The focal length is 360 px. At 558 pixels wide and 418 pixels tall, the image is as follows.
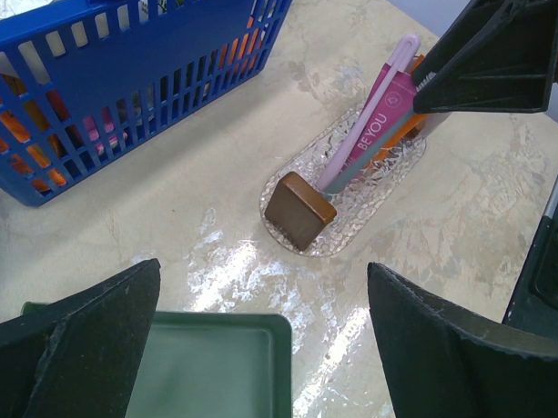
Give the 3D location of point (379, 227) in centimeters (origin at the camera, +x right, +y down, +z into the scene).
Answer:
(11.9, 2.2, 42.2)

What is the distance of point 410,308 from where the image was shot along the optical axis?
99 mm

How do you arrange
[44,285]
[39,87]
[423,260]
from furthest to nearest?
[423,260] → [44,285] → [39,87]

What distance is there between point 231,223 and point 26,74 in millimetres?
217

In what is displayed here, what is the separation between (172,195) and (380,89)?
0.761ft

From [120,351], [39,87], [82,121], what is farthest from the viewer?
[82,121]

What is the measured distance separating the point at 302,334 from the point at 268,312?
40 millimetres

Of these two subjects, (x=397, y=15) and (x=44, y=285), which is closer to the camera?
(x=44, y=285)

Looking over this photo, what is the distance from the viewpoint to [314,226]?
0.33m

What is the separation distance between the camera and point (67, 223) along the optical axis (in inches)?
13.47

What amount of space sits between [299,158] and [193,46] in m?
0.18

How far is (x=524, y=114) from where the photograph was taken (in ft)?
1.93

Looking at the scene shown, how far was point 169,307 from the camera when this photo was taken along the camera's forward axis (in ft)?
1.08

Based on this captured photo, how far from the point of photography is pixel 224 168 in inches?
16.10

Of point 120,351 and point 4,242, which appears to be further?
point 4,242

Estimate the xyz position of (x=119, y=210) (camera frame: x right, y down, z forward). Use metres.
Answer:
(-0.162, 0.001, 0.360)

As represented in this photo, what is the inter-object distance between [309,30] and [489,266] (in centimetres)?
42.7

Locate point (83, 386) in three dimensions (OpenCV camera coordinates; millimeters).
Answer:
(-50, 45, 89)

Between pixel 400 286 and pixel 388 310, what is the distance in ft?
0.04

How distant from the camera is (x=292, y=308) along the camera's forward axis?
35.6cm

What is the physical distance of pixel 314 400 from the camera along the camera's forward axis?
1.059 feet

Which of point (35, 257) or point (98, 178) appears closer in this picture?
point (35, 257)

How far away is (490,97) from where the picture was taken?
23.4cm
